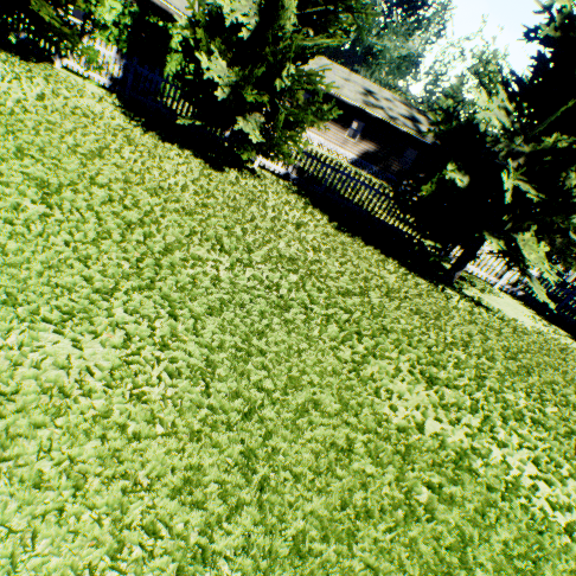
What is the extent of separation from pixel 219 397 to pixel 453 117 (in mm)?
11027

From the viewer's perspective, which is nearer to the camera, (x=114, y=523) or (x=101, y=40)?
(x=114, y=523)

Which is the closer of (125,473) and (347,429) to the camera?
(125,473)

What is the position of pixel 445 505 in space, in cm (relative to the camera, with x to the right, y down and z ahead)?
(139, 195, 344)

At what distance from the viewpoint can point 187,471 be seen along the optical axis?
254 centimetres

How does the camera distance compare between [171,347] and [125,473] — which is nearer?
[125,473]

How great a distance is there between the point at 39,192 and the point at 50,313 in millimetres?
2498

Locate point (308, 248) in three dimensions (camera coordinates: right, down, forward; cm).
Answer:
(41, -83, 825)

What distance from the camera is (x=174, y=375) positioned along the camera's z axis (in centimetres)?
317

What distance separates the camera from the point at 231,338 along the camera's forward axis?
4036 mm

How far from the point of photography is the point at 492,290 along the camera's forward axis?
1385 centimetres

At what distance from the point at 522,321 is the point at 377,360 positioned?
8.56m

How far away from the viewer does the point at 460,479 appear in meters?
3.90

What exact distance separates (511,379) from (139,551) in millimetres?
7263

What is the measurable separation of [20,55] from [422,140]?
2915cm

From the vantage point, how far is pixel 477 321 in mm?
9341

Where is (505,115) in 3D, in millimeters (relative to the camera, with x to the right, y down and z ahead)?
(4802, -3822, 9162)

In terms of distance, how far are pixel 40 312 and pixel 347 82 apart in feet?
118

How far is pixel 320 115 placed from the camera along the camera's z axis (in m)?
10.7

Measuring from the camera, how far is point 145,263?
14.9 feet

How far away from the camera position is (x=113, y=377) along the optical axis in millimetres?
2856

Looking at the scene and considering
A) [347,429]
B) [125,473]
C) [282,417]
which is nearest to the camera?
[125,473]

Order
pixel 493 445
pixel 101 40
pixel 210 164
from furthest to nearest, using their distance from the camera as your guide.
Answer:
pixel 101 40 → pixel 210 164 → pixel 493 445
